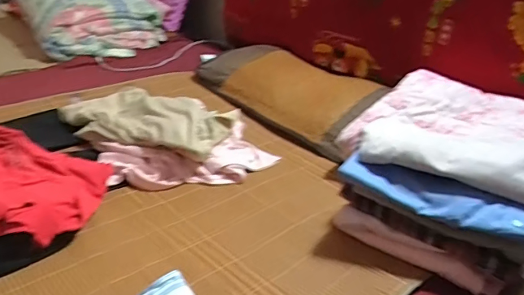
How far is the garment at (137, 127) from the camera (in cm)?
104.0
